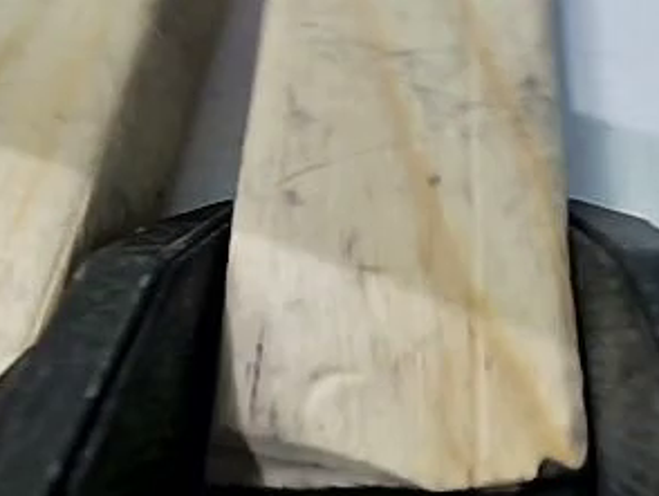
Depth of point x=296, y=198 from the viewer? Maybe 8.2cm.
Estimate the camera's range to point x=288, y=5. Around 9.1cm.
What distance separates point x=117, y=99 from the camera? Point x=117, y=99 sits about 8.9cm away.
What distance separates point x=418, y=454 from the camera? Somewhere near 7.1cm.
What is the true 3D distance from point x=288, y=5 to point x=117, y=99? Best guess: 2.5cm.
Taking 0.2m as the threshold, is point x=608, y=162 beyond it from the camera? Nope
